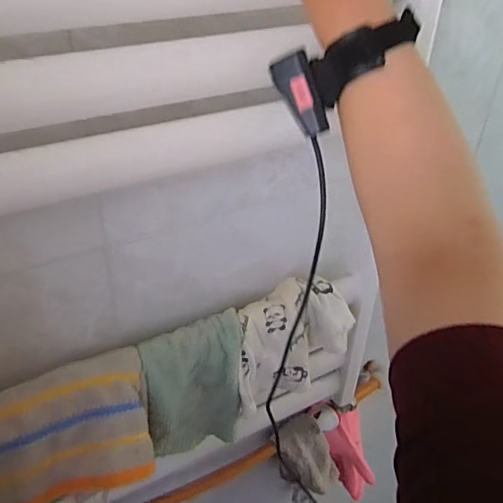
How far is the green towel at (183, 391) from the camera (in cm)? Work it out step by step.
Edge pixels: (234, 309), (157, 456)
Real span ≈ 20.7 cm
Span in the image = √((234 − 157)² + (456 − 309)²) = 166 px
Focal length ≈ 450 px
Depth = focal length × real span ÷ span in the image = 450 × 20.7 ÷ 166 = 56.1 cm
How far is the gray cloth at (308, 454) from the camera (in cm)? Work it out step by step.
Edge pixels: (292, 418), (320, 494)
Real span ≈ 14.1 cm
Span in the image = √((320 − 292)² + (494 − 418)²) = 81 px
Depth = focal length × real span ÷ span in the image = 450 × 14.1 ÷ 81 = 78.3 cm
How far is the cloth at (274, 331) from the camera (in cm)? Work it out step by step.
Edge pixels: (332, 283), (243, 413)
Real span ≈ 20.5 cm
Span in the image = √((332 − 243)² + (413 − 283)²) = 158 px
Depth = focal length × real span ÷ span in the image = 450 × 20.5 ÷ 158 = 58.4 cm
